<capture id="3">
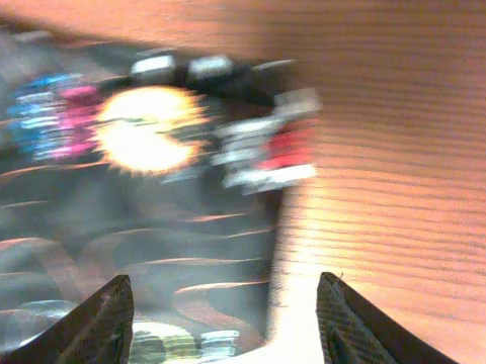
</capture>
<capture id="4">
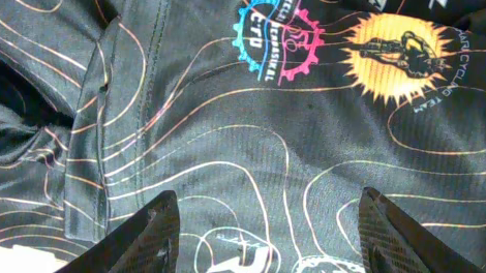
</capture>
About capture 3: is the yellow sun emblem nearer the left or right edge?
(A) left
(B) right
A
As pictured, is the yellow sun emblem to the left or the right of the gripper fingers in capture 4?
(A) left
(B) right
B
